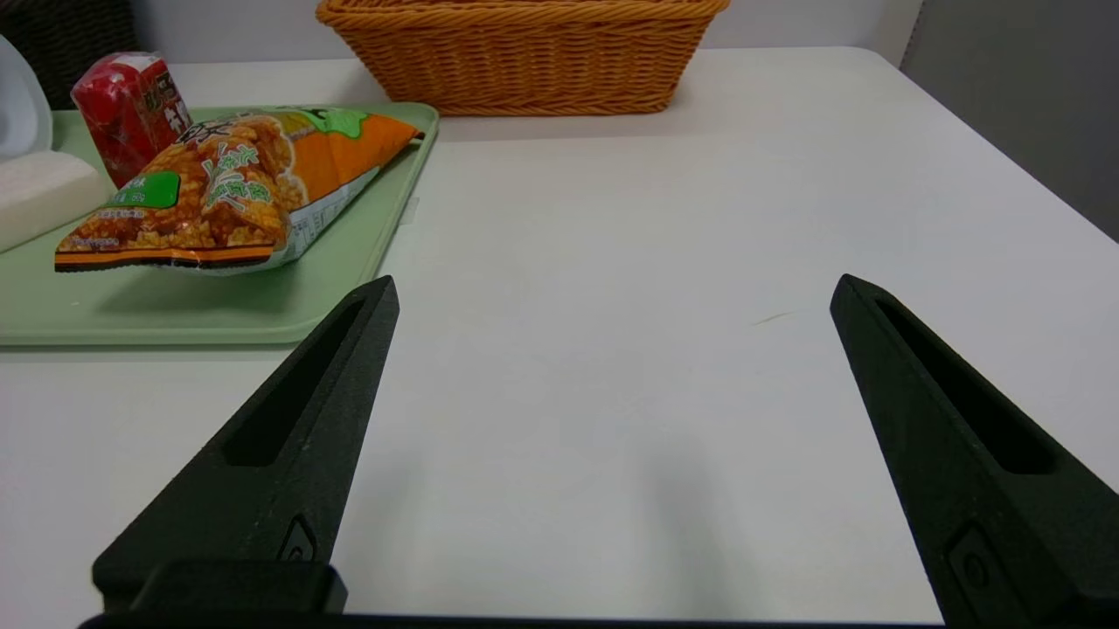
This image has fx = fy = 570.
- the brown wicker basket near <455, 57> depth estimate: 41.0 cm.
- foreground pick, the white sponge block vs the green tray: The green tray.
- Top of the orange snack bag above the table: 7.1 cm.
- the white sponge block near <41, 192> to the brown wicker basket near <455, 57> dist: 26.8 cm.
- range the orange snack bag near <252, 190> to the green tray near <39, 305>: 14.1 cm.
